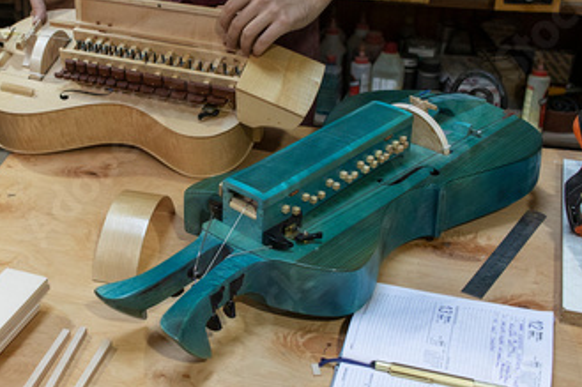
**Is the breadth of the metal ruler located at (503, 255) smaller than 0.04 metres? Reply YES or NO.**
YES

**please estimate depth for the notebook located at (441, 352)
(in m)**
1.24 metres

